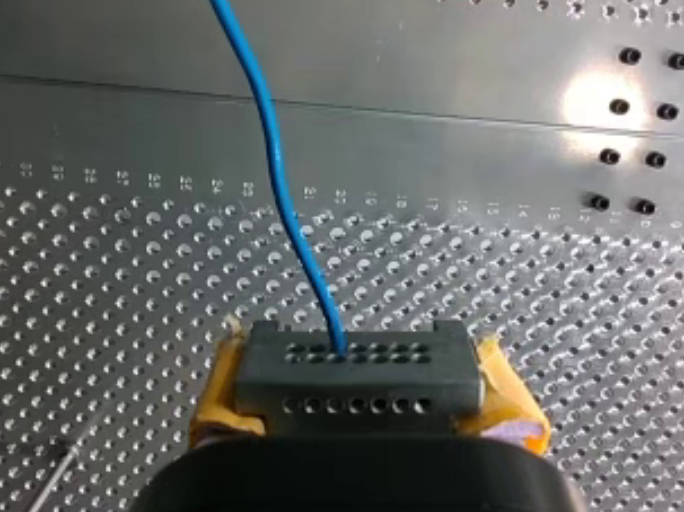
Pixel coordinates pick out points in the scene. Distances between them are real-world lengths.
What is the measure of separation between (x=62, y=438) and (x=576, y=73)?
0.428 m

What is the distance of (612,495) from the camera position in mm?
506

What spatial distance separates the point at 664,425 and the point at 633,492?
59 mm

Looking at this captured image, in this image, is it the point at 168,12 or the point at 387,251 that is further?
the point at 387,251

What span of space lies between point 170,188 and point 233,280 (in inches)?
2.87

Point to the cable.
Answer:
[276,170]

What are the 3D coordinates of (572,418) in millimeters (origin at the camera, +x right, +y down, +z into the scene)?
(166, 117, 488)

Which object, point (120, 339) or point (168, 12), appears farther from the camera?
point (120, 339)

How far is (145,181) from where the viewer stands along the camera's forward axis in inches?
17.18

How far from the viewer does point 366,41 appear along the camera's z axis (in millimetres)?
412

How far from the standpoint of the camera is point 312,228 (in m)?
0.446

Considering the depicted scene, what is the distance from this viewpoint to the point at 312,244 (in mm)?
448

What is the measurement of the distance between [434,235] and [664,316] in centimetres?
16.9

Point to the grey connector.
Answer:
[362,386]

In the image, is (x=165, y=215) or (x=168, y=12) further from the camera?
(x=165, y=215)

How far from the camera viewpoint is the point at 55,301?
1.509 feet

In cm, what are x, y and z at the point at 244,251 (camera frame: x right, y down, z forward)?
(-6.5, -0.3, 45.3)

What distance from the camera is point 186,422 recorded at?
0.487 meters

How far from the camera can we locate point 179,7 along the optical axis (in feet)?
1.333
